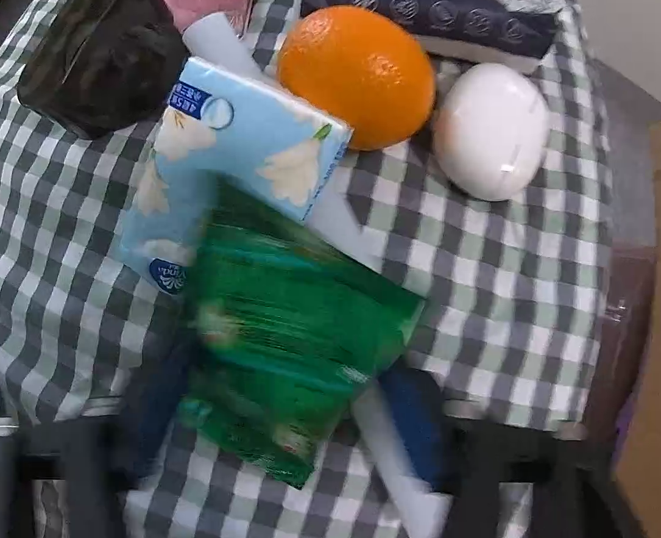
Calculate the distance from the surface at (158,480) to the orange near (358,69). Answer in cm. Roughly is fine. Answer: approx. 16 centimetres
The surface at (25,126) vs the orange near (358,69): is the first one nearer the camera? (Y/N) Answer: N
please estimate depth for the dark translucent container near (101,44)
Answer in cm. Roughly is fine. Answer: approx. 10 centimetres
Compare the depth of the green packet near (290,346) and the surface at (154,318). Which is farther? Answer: the surface at (154,318)
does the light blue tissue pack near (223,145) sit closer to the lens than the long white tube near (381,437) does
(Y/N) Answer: Y
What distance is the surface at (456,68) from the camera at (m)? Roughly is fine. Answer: approx. 0.15 metres
